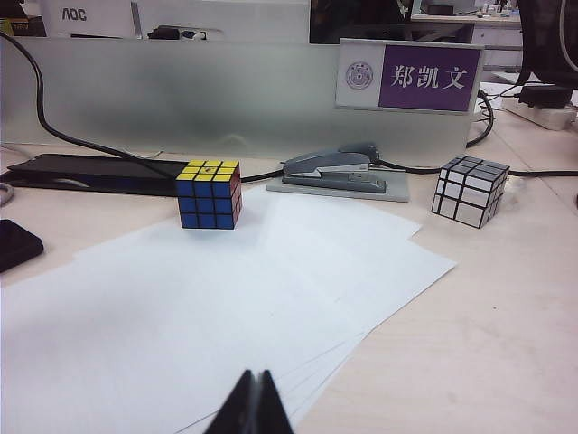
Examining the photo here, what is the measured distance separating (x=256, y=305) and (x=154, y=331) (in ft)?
0.266

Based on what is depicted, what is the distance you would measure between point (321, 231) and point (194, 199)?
139 mm

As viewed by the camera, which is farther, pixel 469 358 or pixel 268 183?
pixel 268 183

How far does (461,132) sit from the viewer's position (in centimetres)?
57.9

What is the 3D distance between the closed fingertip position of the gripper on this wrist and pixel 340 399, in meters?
0.192

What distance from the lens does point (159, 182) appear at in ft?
1.746

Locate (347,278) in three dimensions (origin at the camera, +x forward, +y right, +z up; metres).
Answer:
(0.373, 0.048, -0.057)

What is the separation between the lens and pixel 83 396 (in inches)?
10.40

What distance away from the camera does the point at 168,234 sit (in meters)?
0.435

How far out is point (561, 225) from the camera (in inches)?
18.24

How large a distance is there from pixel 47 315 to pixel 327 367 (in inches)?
8.85

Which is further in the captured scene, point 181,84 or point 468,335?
point 181,84

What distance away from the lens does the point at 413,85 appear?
551 mm

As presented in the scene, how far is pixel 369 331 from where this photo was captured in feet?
1.040

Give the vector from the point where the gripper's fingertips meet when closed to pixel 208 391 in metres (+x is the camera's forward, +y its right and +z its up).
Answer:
(0.172, -0.047, -0.077)

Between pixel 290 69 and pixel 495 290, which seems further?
pixel 290 69

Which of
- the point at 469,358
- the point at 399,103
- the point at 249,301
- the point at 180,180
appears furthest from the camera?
the point at 399,103

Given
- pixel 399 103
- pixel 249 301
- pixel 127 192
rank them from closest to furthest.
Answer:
pixel 249 301 → pixel 127 192 → pixel 399 103

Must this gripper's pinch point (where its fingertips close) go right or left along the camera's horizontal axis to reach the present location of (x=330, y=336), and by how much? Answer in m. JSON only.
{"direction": "right", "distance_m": 0.037}

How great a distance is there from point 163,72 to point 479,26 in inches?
145.91

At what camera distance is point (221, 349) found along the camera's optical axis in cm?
29.9

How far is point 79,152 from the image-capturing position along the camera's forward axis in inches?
25.58

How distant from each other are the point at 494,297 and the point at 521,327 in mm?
35

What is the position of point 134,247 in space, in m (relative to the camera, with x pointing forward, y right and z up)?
(0.414, -0.161, -0.032)

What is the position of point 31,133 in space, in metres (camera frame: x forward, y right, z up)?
(0.667, -0.425, 0.133)

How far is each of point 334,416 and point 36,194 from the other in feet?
1.502

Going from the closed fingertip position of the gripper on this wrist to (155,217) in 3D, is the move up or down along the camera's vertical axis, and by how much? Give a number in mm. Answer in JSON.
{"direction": "up", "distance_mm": 35}
